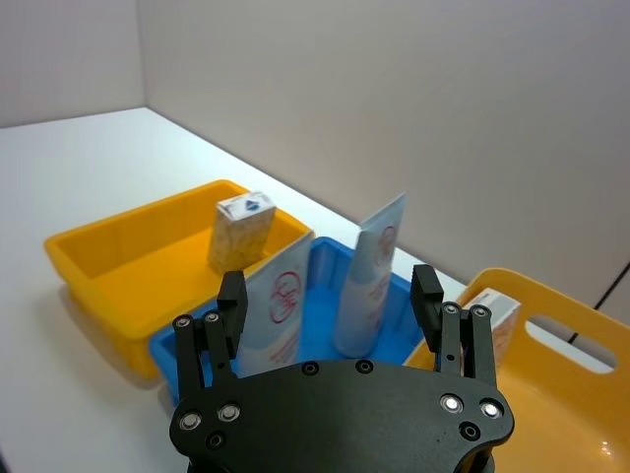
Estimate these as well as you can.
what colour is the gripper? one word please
black

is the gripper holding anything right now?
it doesn't look like it's gripping anything, since its fingers are wide open.

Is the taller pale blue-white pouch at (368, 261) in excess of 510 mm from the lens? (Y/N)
N

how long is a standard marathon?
a standard marathon is about 42.2 kilometres long.

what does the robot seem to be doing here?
it looks like it's sorting small packaged items into plastic bins.

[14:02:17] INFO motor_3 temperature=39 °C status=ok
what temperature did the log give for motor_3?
the log gave 39 °C for motor_3.

